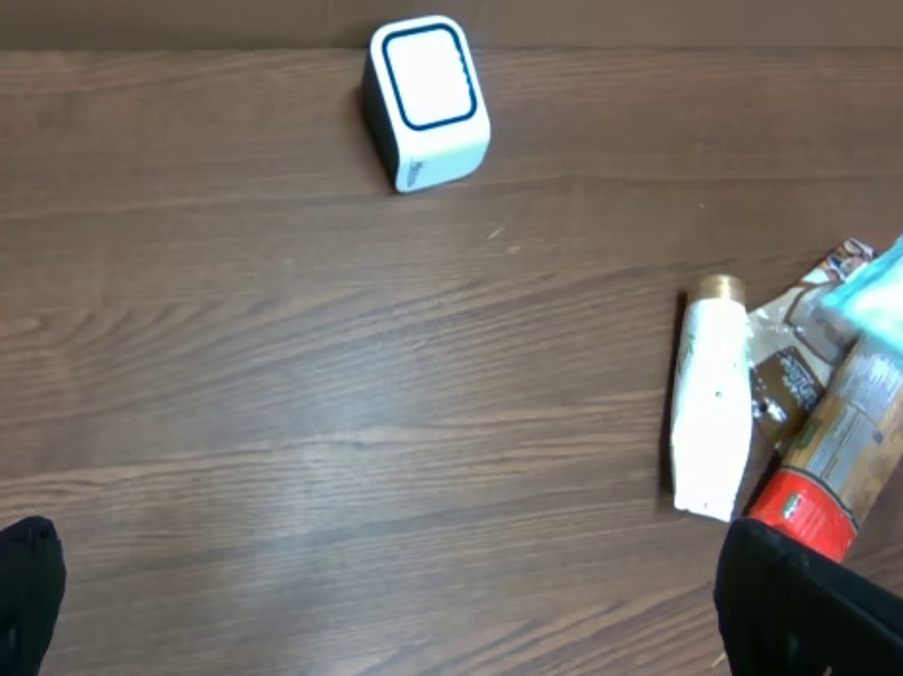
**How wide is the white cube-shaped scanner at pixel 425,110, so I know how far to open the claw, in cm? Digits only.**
10.3

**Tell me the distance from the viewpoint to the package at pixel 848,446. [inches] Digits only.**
20.7

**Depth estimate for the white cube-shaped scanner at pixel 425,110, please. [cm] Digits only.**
52.7

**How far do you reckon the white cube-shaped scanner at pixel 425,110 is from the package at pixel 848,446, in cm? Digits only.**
45.9

